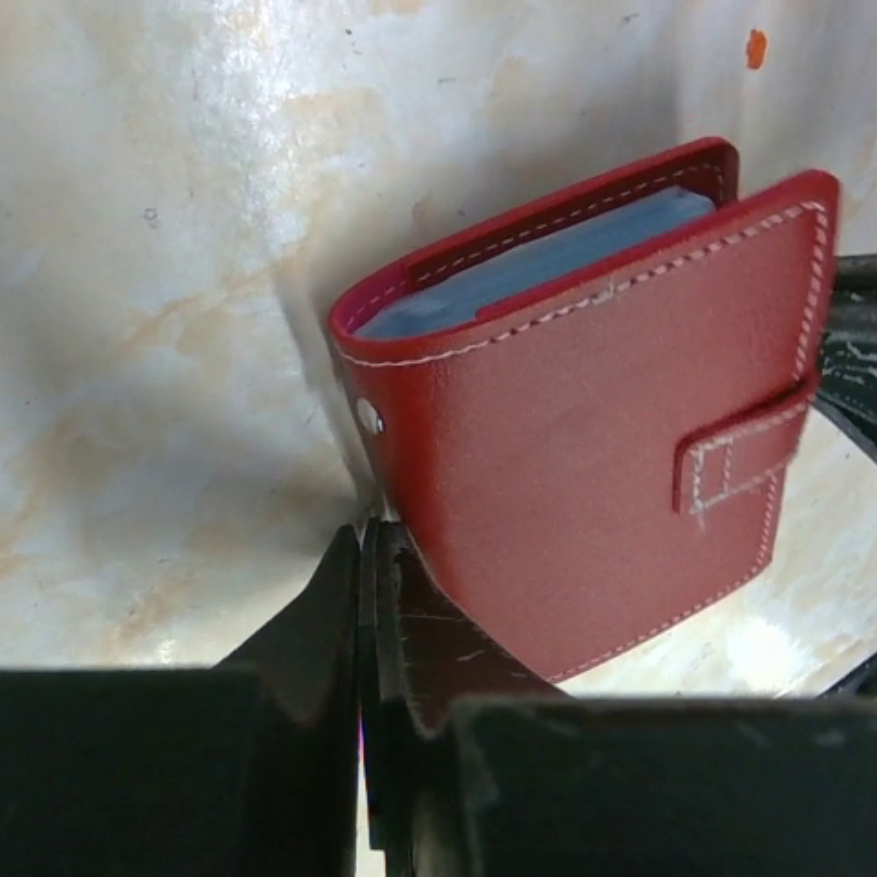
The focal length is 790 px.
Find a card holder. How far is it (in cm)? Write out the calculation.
Position in the image: (580, 421)
Endpoints: (395, 506), (822, 321)
Size in pixels = √((822 - 395)² + (506 - 321)²) = 465 px
True size ≈ 7.8 cm
Depth = focal length × true size / size in pixels = 790 × 7.8 / 465 = 13.3 cm
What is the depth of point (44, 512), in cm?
11.6
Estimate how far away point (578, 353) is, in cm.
11.8
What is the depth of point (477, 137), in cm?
12.2
